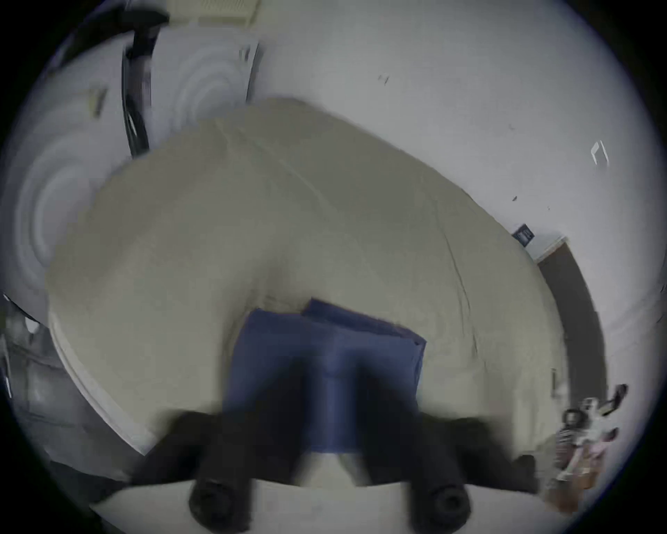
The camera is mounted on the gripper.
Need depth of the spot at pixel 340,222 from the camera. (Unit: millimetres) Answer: 358
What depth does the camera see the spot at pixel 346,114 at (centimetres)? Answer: 77.7
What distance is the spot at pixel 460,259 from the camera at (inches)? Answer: 18.0
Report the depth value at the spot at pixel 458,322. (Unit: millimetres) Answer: 340
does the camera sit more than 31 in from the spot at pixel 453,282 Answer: no
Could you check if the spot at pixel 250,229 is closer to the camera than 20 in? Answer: yes
